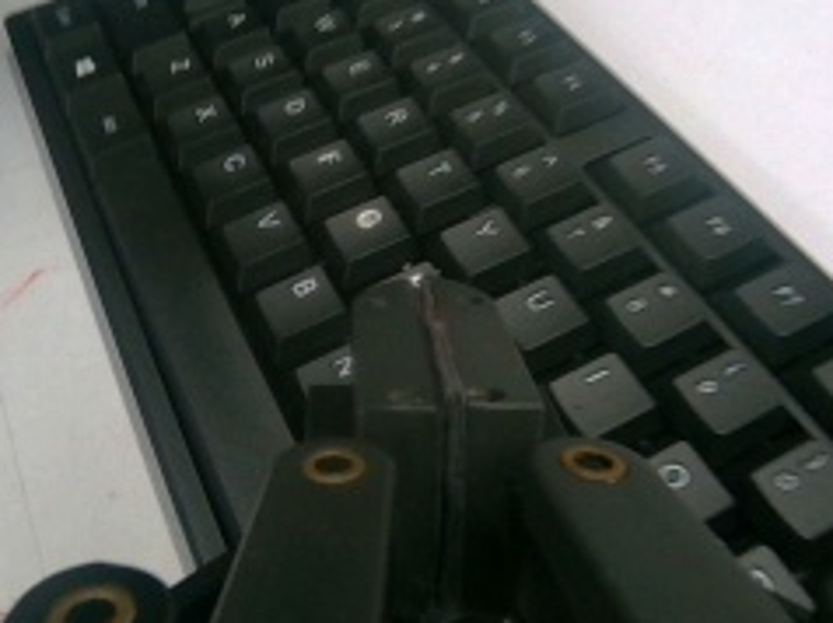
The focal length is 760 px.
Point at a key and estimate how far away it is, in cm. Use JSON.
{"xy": [547, 327], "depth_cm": 13.8}
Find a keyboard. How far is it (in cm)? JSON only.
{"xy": [330, 124], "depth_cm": 17.2}
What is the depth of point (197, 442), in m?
0.135
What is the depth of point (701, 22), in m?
0.217
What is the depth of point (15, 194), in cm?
19.2
